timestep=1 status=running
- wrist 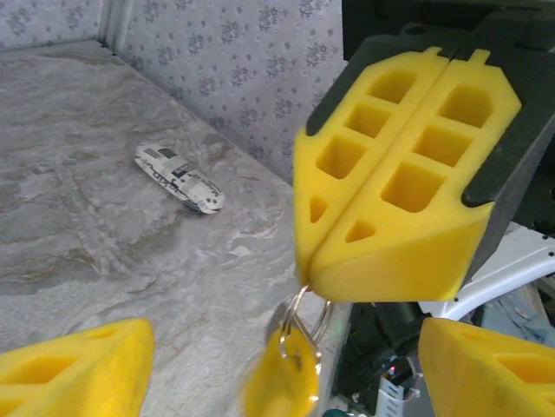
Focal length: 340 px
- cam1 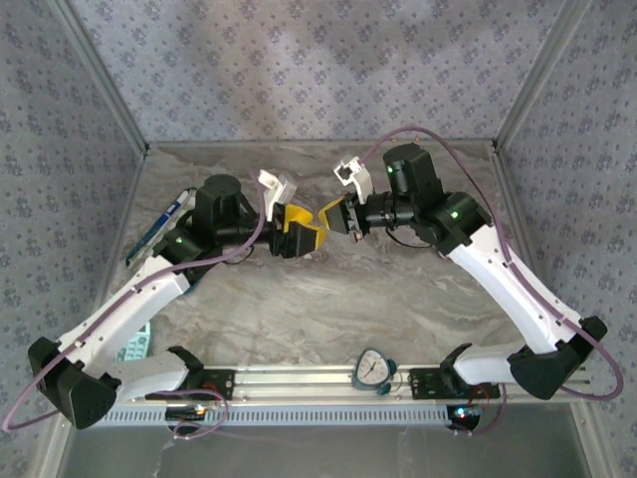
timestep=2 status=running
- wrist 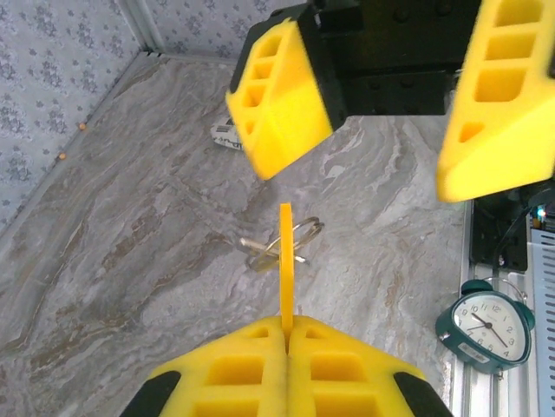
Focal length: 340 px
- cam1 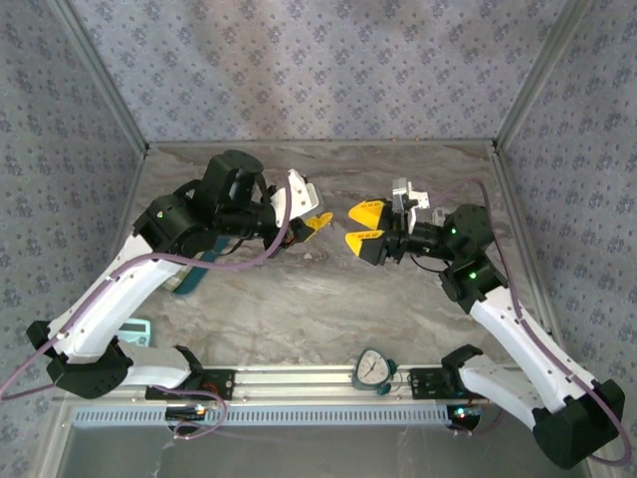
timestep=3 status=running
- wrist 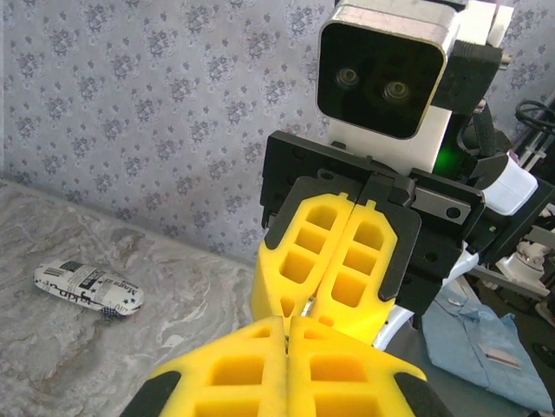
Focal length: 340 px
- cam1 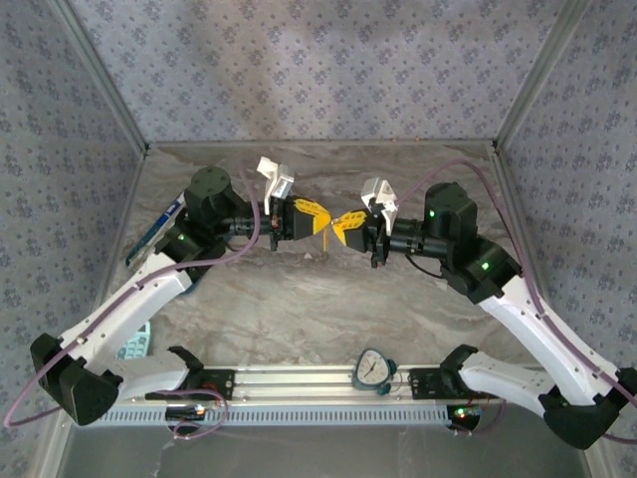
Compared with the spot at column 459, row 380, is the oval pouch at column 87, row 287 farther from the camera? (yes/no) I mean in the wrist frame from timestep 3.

no

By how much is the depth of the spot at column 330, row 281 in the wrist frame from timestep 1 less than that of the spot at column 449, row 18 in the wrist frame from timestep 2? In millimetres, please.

53

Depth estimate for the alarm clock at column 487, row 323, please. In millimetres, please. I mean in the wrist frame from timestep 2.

384

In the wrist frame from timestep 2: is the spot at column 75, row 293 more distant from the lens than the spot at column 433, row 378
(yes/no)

yes

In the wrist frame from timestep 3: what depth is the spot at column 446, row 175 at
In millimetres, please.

248

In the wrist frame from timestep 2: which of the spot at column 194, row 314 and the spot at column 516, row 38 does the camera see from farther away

spot at column 194, row 314

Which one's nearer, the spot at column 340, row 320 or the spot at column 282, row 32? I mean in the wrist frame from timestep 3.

spot at column 340, row 320

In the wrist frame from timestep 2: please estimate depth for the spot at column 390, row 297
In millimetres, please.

455

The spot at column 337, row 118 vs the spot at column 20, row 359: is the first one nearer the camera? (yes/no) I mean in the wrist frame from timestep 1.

no

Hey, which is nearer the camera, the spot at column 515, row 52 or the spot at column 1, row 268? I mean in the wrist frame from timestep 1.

spot at column 515, row 52

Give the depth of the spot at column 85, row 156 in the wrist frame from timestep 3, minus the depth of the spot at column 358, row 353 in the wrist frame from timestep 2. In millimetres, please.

664

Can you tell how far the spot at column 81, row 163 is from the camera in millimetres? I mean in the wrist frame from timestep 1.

497

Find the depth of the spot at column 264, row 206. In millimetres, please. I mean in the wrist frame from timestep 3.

185

